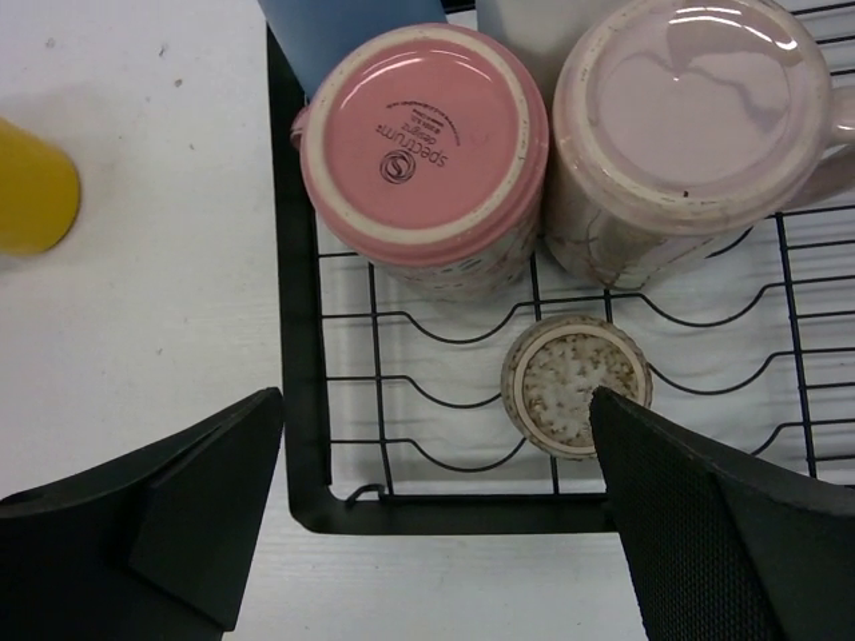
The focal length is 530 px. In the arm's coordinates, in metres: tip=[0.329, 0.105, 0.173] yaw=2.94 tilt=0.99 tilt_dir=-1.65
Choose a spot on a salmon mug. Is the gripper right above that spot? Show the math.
Salmon mug: at (422, 134)
Where the gripper would land: (484, 388)
Gap right in the picture ≈ -0.007 m
Gap up in the picture ≈ 0.085 m
Picture right, in the arm's axes = (cos(yaw), sin(yaw)) = (cos(2.94), sin(2.94)) = (-0.980, 0.200)
Picture up, in the arm's axes = (-sin(yaw), cos(yaw)) = (-0.200, -0.980)
Move = gap right · picture right + gap up · picture up = -0.007 · (-0.980, 0.200) + 0.085 · (-0.200, -0.980) = (-0.010, -0.085) m
New position = tip + move = (0.329, 0.105) + (-0.010, -0.085) = (0.319, 0.020) m
Distance to move = √((-0.010)² + (-0.085)²) = 0.086 m
Lined up (within 0.02 m)? 0.086 ≥ 0.02, so no
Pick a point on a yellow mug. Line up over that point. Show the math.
Yellow mug: at (40, 186)
Where the gripper would land: (484, 388)
Gap right in the picture ≈ -0.273 m
Gap up in the picture ≈ 0.124 m
Picture right, in the arm's axes = (cos(yaw), sin(yaw)) = (cos(2.94), sin(2.94)) = (-0.980, 0.200)
Picture up, in the arm's axes = (-sin(yaw), cos(yaw)) = (-0.200, -0.980)
Move = gap right · picture right + gap up · picture up = -0.273 · (-0.980, 0.200) + 0.124 · (-0.200, -0.980) = (0.243, -0.176) m
New position = tip + move = (0.329, 0.105) + (0.243, -0.176) = (0.572, -0.071) m
Distance to move = √(0.243² + (-0.176)²) = 0.300 m
Lined up before moving (within 0.02 m)? 0.300 ≥ 0.02, so no
